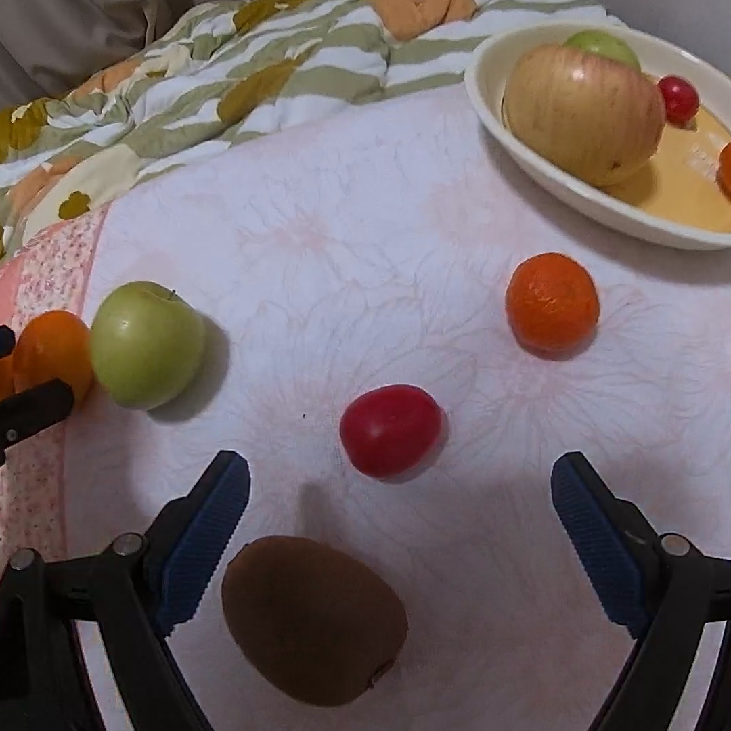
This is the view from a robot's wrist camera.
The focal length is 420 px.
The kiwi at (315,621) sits 3.9 in from the camera.
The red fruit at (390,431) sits 5.2 in from the camera.
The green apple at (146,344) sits 5.4 in from the camera.
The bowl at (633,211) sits 5.2 in from the camera.
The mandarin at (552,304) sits 5.3 in from the camera.
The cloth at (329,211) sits 7.8 in from the camera.
